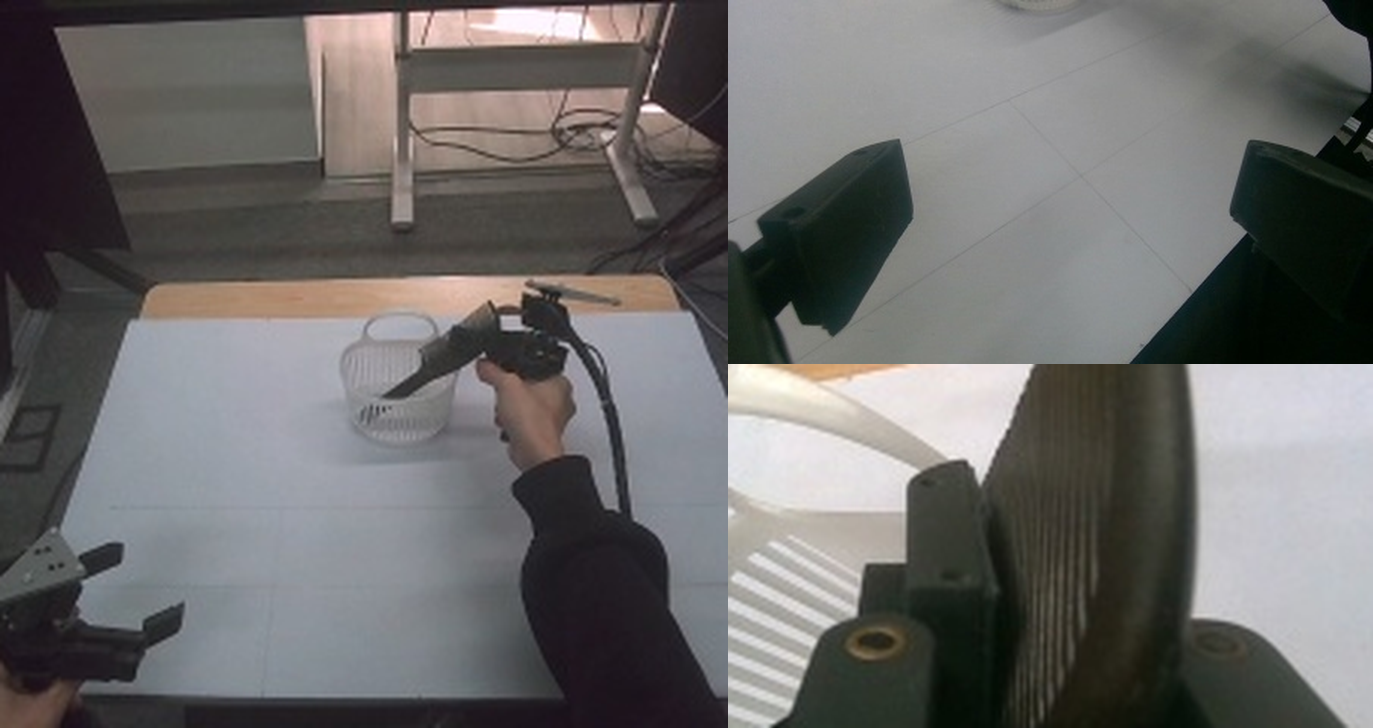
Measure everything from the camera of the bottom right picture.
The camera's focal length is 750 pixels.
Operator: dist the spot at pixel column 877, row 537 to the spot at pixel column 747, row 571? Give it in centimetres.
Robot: 5.9 cm
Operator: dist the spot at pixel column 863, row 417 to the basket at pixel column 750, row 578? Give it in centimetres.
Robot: 11.0 cm
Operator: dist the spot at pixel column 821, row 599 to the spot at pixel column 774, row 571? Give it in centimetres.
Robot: 1.8 cm
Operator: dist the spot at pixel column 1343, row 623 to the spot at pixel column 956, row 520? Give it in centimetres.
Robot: 12.9 cm
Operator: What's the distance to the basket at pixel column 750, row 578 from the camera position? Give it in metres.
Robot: 0.205 m
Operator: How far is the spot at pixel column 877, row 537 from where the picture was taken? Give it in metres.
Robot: 0.169 m
